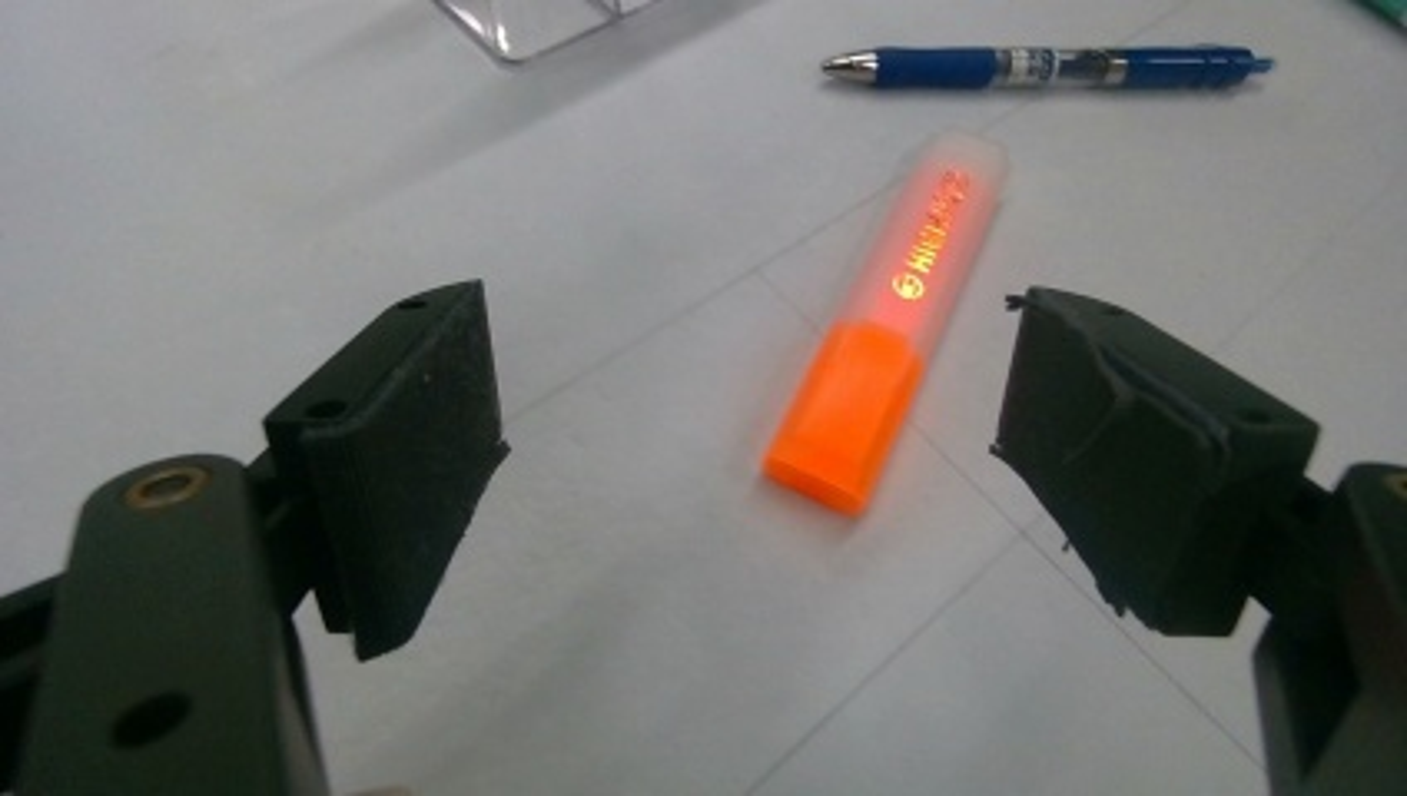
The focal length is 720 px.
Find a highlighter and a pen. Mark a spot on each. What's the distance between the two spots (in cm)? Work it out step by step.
Highlighter: at (847, 409), depth ≈ 15.8 cm
Pen: at (1209, 64), depth ≈ 23.0 cm
Gap in the image plane ≈ 17.1 cm
Depth gap = 23.0 - 15.8 = 7.2 cm
Distance = √(gap in the image plane² + depth gap²) = √(17.1² + 7.2²) = 18.6 cm
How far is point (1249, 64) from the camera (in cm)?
23.2
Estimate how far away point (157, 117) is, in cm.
21.2
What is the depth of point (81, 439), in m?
0.161
